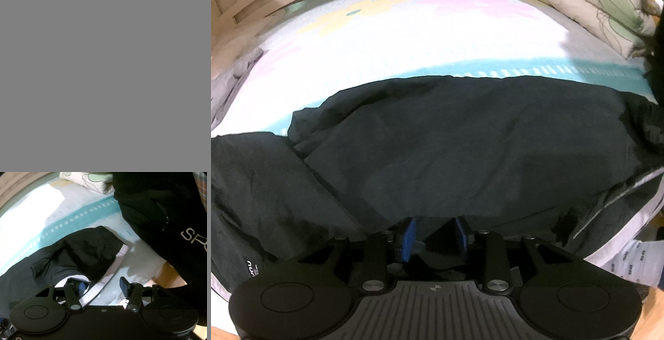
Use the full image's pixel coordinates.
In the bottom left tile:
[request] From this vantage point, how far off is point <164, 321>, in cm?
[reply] 3.9 centimeters
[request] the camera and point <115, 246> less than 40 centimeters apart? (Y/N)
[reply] Y
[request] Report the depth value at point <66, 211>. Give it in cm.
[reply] 29.7 centimeters
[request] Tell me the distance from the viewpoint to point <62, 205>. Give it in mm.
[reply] 315 millimeters
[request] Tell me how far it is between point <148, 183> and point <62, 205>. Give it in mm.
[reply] 330 millimeters
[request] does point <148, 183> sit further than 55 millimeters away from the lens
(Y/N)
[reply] Y
